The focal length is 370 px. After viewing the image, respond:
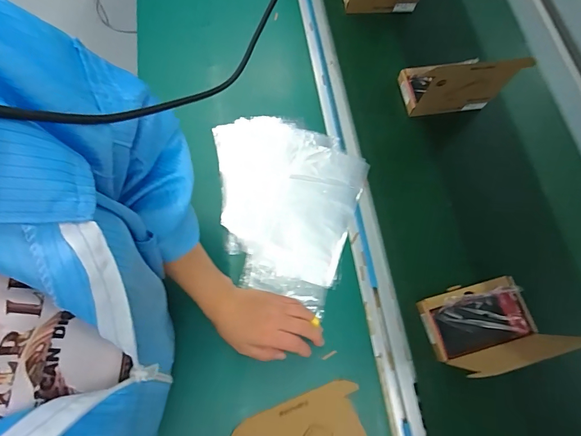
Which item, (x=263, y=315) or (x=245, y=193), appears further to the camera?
(x=245, y=193)

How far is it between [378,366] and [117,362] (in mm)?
353

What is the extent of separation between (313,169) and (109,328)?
42.4 cm

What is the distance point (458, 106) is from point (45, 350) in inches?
25.33

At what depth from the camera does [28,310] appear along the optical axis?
0.178 m

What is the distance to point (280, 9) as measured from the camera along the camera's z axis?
706 mm

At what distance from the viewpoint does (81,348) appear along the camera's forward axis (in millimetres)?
208

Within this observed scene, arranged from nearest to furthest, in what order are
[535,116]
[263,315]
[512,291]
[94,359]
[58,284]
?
[58,284] → [94,359] → [263,315] → [512,291] → [535,116]

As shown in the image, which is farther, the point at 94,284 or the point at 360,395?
the point at 360,395

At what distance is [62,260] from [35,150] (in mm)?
55

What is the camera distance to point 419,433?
468mm

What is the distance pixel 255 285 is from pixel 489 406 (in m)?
0.334

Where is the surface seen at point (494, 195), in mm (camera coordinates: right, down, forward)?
(415, -45, 757)

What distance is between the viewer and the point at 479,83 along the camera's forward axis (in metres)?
0.566

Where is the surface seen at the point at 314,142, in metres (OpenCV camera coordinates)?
(0.039, -0.120, 0.598)

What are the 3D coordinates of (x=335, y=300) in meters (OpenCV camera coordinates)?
(0.062, 0.113, 0.510)

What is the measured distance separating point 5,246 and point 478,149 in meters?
0.766

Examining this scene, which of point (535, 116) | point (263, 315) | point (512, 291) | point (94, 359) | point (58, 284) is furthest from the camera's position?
point (535, 116)

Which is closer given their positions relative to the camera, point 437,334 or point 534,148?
point 437,334

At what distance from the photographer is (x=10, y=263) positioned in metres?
0.169

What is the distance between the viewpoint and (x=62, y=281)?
0.177 meters

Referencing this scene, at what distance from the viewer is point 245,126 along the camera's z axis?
23.60 inches

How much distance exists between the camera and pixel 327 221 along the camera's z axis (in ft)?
1.807
